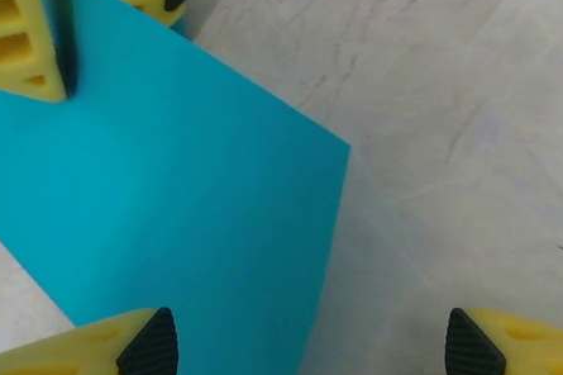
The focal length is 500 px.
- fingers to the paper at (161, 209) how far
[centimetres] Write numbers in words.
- Five centimetres
